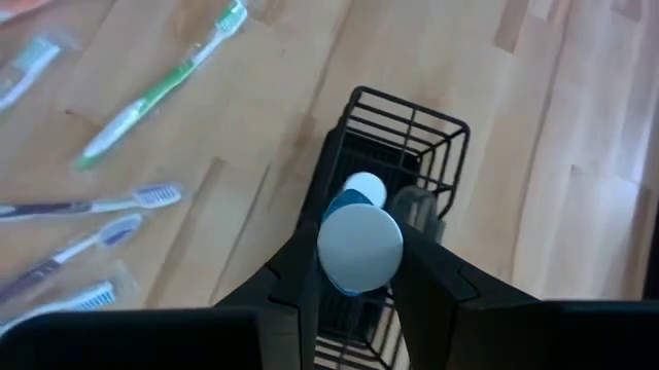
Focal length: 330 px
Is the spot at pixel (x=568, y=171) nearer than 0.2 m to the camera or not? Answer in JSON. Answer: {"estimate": false}
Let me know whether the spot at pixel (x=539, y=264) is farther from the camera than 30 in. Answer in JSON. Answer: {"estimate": false}
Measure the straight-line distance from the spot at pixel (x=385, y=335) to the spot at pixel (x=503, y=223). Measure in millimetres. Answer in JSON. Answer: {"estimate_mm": 141}
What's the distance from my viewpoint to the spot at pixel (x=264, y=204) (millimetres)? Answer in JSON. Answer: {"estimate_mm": 270}
